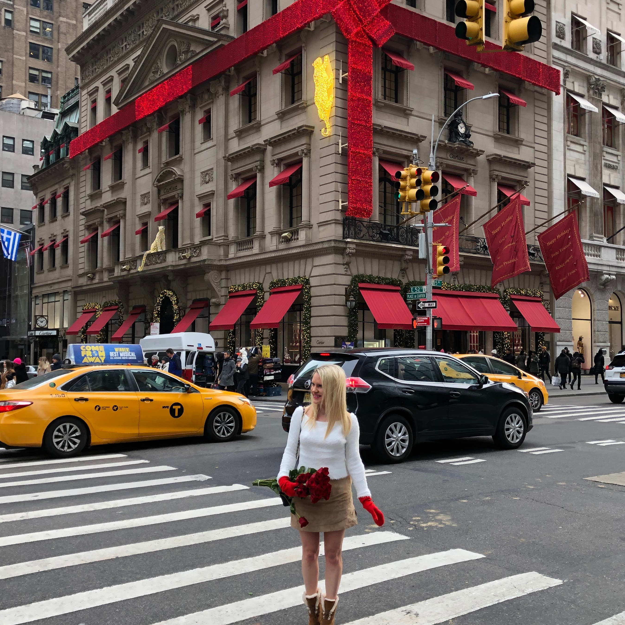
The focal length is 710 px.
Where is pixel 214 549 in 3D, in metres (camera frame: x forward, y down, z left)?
(6.45, 2.17, 0.90)

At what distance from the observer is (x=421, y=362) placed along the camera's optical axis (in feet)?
38.8

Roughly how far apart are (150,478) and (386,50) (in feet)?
82.0

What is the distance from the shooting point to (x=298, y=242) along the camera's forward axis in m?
30.1

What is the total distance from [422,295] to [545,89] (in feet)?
63.6

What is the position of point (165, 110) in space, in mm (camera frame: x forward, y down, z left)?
(39801, -11336, 8265)

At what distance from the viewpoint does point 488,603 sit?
5.11 metres

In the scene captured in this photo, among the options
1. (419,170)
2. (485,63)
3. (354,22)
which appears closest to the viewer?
(419,170)

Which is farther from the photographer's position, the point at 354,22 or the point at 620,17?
the point at 620,17

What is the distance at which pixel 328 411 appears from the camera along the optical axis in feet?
14.8

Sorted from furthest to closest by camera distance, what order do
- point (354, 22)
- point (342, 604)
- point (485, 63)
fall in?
1. point (485, 63)
2. point (354, 22)
3. point (342, 604)

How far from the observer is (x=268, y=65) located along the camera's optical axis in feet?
107

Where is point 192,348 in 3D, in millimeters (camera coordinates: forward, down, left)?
(29067, 1485, 4918)

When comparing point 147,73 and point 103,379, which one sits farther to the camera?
point 147,73

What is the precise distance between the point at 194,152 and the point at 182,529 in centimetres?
3221

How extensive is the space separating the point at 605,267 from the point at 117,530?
37331mm

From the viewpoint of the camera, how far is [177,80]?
37388 millimetres

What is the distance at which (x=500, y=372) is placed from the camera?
1970 cm

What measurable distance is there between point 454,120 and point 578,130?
10.3 metres

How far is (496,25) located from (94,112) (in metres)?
28.3

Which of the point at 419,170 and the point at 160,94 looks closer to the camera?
the point at 419,170

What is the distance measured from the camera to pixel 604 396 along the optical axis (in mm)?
28094

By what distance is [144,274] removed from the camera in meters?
38.7
